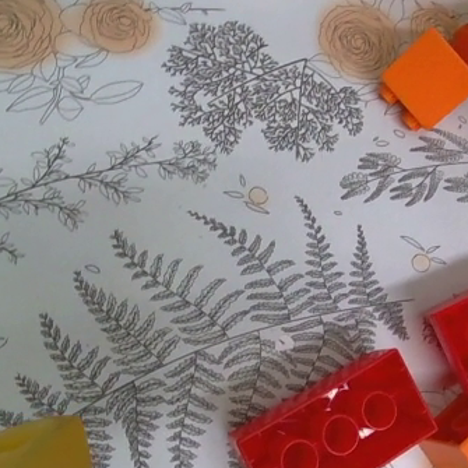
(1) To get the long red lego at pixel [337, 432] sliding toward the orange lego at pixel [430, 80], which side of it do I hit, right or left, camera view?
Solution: left
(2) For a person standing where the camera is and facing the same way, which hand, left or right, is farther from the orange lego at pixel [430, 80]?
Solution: left
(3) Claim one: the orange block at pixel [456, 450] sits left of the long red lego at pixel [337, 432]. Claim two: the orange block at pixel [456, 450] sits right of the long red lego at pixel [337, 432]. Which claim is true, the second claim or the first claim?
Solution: the second claim
